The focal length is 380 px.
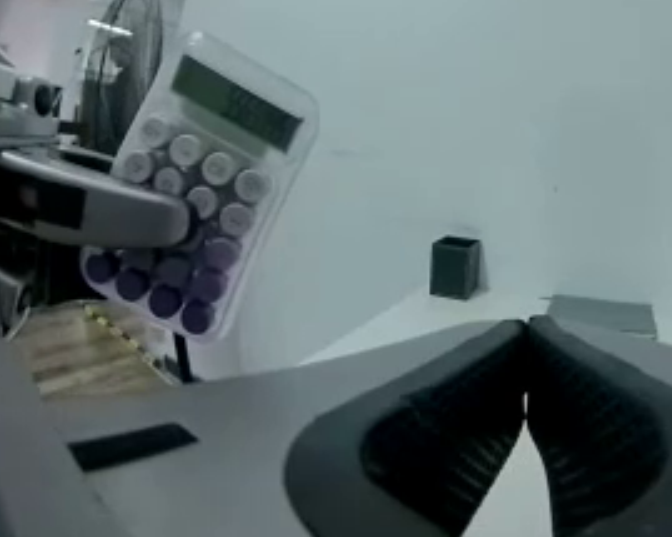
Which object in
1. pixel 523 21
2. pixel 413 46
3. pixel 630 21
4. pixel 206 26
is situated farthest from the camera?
pixel 206 26

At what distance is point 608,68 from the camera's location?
0.610 m

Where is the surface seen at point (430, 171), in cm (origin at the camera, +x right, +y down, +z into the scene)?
(23.8, -25.0, 97.3)

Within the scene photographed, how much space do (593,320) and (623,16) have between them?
72.4 centimetres

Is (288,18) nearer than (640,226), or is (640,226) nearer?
(640,226)

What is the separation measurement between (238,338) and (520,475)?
4.590ft

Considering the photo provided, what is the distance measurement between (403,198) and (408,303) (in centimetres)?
30.3

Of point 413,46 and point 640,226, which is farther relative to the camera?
point 413,46

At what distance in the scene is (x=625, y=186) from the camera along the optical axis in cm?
65.9

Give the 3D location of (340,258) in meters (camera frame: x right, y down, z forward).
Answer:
(0.015, -0.030, 1.235)

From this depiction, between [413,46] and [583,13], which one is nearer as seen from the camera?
[583,13]

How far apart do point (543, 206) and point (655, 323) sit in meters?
0.373

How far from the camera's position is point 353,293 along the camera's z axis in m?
1.233

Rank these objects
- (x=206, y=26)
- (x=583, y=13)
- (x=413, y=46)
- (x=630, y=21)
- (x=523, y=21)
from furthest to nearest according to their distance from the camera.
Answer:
(x=206, y=26), (x=413, y=46), (x=523, y=21), (x=583, y=13), (x=630, y=21)

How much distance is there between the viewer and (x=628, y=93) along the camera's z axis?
59.6 centimetres

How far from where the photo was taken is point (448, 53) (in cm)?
86.4

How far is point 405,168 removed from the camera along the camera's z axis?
40.17 inches

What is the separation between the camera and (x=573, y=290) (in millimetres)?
802

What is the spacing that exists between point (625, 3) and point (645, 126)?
320mm

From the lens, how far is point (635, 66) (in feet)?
1.856

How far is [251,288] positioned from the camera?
1.562 metres

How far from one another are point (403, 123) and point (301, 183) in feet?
1.398

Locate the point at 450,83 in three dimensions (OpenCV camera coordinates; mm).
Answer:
(271, -472, 879)
